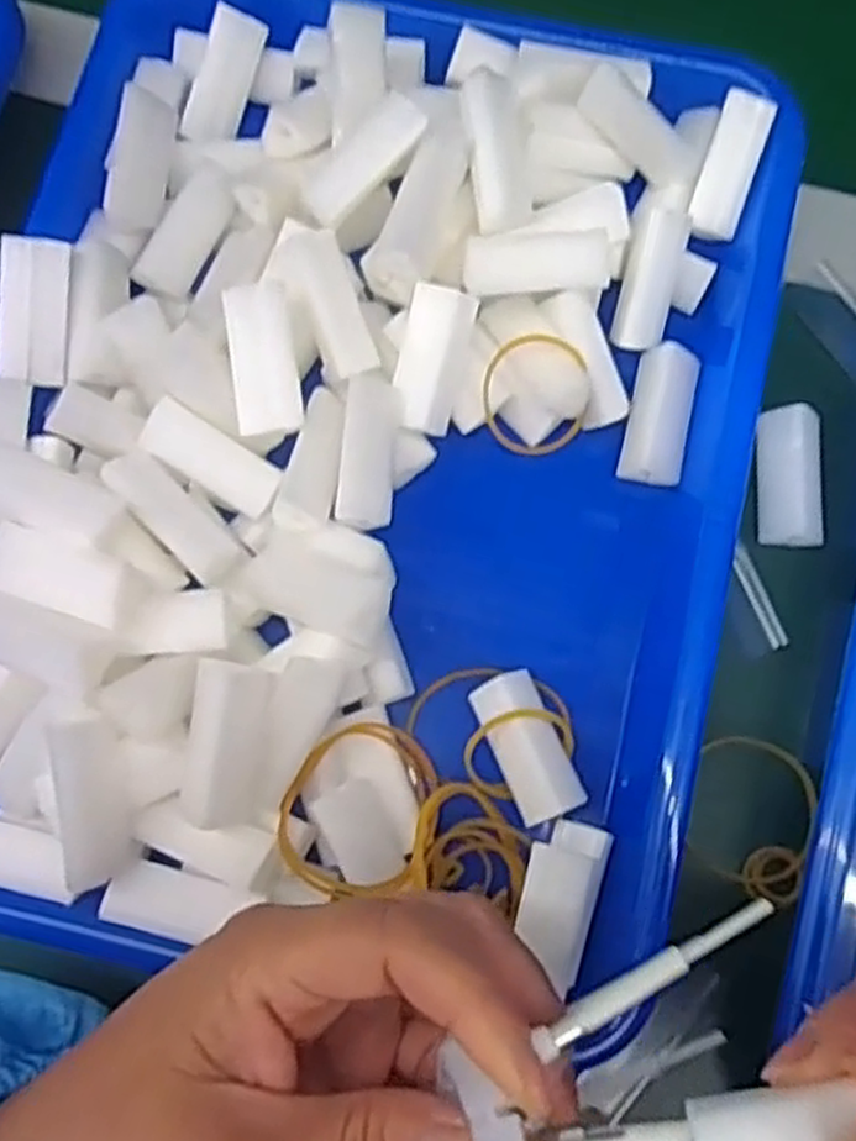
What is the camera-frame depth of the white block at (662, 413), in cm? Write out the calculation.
Opposite edges: (675, 342), (646, 485)
Actual size across the view ≈ 4.9 cm
Apparent size = √((675 - 646)² + (485 - 342)²) = 146 px
Focal length ≈ 970 px
Distance from the camera = focal length × actual size / apparent size = 970 × 4.9 / 146 = 32.6 cm
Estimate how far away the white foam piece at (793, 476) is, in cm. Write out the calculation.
Opposite edges: (787, 404), (791, 549)
Actual size across the view ≈ 4.9 cm
Apparent size = √((791 - 787)² + (549 - 404)²) = 145 px
Distance from the camera = focal length × actual size / apparent size = 970 × 4.9 / 145 = 32.8 cm
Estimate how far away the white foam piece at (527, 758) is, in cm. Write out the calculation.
Opposite edges: (497, 673), (564, 817)
Actual size across the view ≈ 4.9 cm
Apparent size = √((564 - 497)² + (817 - 673)²) = 159 px
Distance from the camera = focal length × actual size / apparent size = 970 × 4.9 / 159 = 29.9 cm
